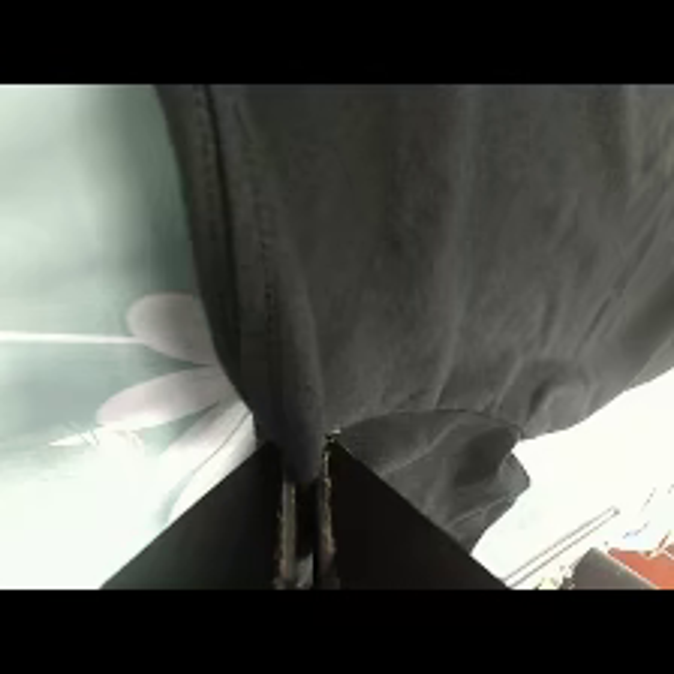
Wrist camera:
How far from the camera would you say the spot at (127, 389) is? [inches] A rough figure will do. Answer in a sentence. Relative to the camera, the spot at (127, 389) sits at a depth of 6 in.
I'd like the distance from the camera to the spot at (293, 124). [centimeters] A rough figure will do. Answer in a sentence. The estimated depth of the spot at (293, 124) from the camera is 14 cm.
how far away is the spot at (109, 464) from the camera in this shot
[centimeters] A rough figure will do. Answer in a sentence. The spot at (109, 464) is at a depth of 15 cm.
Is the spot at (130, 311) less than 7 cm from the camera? No
